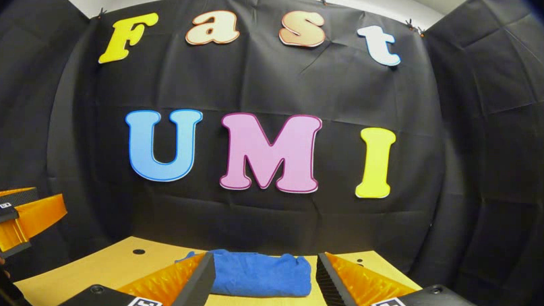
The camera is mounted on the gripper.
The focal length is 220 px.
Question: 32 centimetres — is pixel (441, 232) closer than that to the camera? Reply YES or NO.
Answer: NO

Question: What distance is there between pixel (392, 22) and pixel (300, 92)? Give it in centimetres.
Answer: ~71.7 centimetres

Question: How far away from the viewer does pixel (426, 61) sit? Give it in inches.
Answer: ~30.5 inches

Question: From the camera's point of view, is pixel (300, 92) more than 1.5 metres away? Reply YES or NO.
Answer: NO

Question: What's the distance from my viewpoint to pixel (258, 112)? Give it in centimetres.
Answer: ~73.9 centimetres

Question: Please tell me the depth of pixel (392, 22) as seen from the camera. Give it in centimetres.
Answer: ~77.3 centimetres

